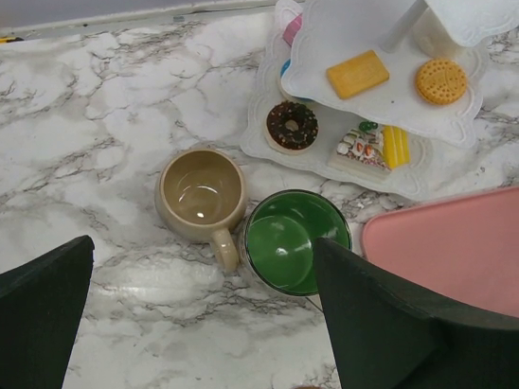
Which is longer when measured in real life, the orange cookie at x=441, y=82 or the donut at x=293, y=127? The donut
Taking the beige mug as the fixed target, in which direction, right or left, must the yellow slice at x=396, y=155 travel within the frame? Left
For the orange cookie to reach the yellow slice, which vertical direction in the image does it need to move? Down
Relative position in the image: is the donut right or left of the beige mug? Right
